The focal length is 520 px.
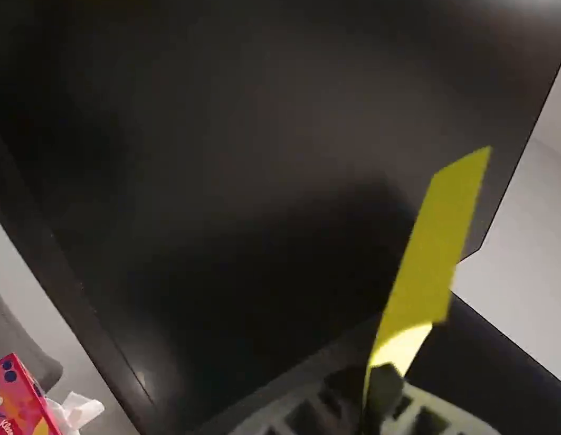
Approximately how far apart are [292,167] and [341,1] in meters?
0.086

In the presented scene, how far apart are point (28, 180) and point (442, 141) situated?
0.246m

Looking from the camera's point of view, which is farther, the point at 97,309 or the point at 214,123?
the point at 97,309

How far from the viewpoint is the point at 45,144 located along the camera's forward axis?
7.09 inches

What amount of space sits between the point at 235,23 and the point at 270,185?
0.300 feet

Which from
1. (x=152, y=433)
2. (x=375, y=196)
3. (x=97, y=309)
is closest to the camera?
(x=97, y=309)

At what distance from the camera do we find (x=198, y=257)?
0.884 feet

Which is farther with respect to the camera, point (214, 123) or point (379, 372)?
point (214, 123)

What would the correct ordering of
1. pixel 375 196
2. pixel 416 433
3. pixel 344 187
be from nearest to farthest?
pixel 416 433 < pixel 344 187 < pixel 375 196

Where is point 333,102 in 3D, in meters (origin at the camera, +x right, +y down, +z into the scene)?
(0.024, -0.056, 0.249)

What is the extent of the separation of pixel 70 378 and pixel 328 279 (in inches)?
52.88

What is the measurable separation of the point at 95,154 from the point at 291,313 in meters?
0.208

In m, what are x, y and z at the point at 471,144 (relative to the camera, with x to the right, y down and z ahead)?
(0.135, -0.054, 0.354)

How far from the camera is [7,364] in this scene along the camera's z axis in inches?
30.94

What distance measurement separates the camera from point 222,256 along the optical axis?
27.9 cm

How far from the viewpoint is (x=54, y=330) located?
159.2 centimetres

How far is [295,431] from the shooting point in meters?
0.097

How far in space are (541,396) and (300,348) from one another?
1.154 meters

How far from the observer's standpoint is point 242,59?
0.204m

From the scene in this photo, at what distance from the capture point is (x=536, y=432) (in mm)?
1203

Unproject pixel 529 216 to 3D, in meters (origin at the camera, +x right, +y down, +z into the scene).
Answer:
(0.975, -0.011, 1.911)

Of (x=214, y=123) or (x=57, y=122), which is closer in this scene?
(x=57, y=122)

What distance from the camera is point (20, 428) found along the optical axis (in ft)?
2.385
